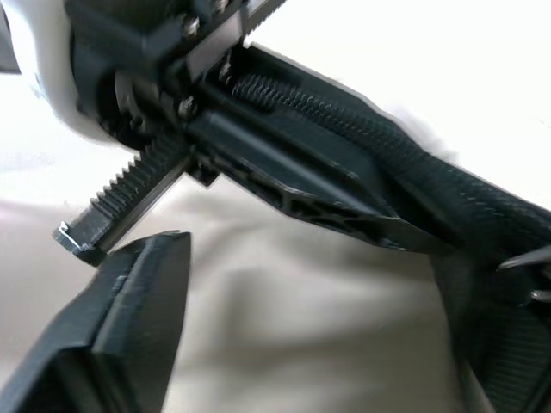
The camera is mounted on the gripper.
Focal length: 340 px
Input: I want the one farther from the camera, point (422, 196) or point (124, 140).
Output: That would be point (124, 140).
Input: What's the z-distance of point (89, 291) from the camera?
Output: Point (89, 291) sits about 6 cm away.
Input: I'm trying to figure out if point (145, 13) or point (203, 179) is closer to the camera. Which?
Output: The nearer one is point (145, 13).
Input: Please report the distance between the lens and point (246, 256).
Output: Somewhere near 14 cm.
Input: For this image, determine the depth of point (209, 64).
Output: About 8 cm.
